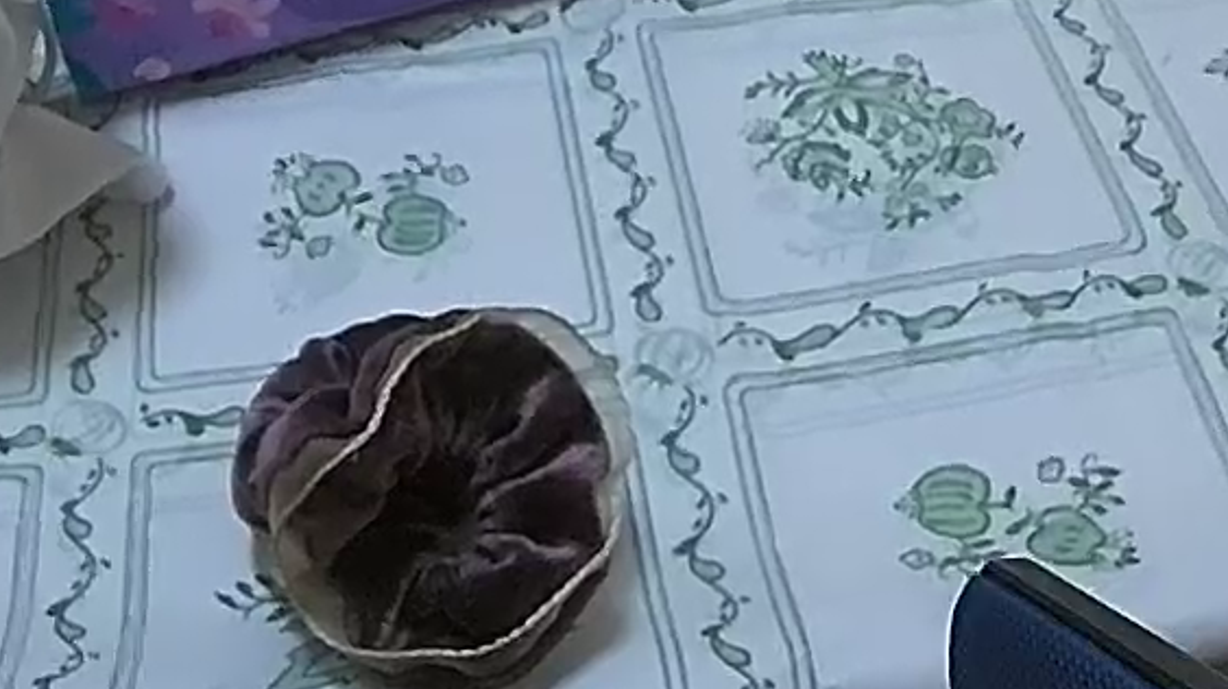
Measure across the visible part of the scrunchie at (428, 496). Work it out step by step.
Real size ≈ 5.4 cm
Edge pixels: (429, 315), (429, 687)
Apparent size = 687 - 315 = 372 px
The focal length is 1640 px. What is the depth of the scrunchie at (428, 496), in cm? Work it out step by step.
Depth = focal length × real size / apparent size = 1640 × 5.4 / 372 = 23.8 cm
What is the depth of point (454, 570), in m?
0.23
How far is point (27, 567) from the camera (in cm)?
25.9
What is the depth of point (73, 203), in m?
0.30
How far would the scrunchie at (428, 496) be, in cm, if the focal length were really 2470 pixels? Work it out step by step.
Depth = focal length × real size / apparent size = 2470 × 5.4 / 372 = 35.9 cm
